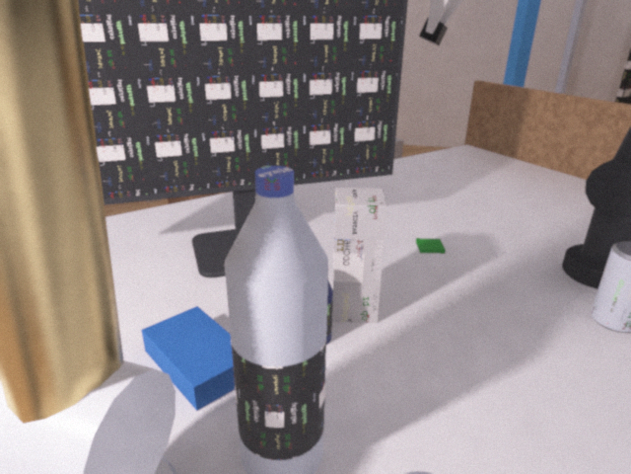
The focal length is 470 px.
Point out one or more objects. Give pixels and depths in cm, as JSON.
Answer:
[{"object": "cube", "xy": [435, 35], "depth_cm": 94.3}, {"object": "box", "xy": [358, 254], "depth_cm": 65.4}, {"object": "monitor", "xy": [240, 97], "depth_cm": 77.6}]

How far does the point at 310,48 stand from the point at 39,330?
636 millimetres

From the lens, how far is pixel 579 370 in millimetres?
618

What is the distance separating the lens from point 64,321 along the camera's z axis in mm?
292

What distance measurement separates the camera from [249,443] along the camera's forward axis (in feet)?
1.475

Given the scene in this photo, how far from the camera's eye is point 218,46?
2.405 ft

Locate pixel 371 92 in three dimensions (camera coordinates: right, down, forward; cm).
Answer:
(10.1, -26.1, 84.7)

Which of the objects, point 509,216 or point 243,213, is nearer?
point 243,213

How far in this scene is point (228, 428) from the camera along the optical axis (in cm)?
52.8

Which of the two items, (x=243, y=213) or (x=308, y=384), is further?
(x=243, y=213)

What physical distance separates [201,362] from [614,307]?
0.583 meters

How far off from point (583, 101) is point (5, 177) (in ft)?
4.535

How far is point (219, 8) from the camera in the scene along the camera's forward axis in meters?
0.711

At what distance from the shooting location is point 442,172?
53.04 inches

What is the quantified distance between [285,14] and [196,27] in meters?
0.141

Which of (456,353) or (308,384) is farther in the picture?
(456,353)

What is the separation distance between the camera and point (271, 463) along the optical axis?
448 millimetres

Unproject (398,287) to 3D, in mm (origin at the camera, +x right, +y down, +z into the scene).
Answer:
(141, 86, 794)
